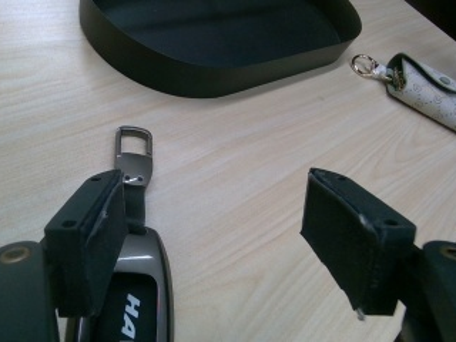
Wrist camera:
Prompt: width of the key clip at <133, 163> (mm)?
Response: 20

Prompt: How far back from the lens is the key clip at <133, 163> (mm)?
Response: 167

Prompt: which is deeper the grey patterned pouch or the tray
Response: grey patterned pouch

Prompt: What's the 3D distance the grey patterned pouch at <419, 86> to the tray at <197, 47> (mm)?
Response: 227

